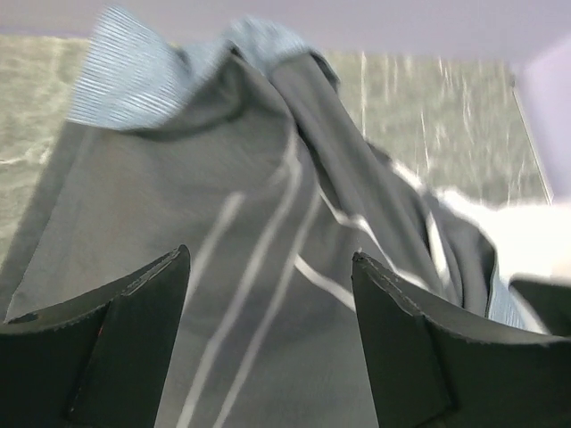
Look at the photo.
In this image, the depth of pixel (328, 280) is roughly 22.8 cm.
Along the camera's viewing axis, pixel (310, 246) is 23.0 cm out.
Depth-wise, of pixel (154, 268) and pixel (548, 65), the nearer is pixel (154, 268).
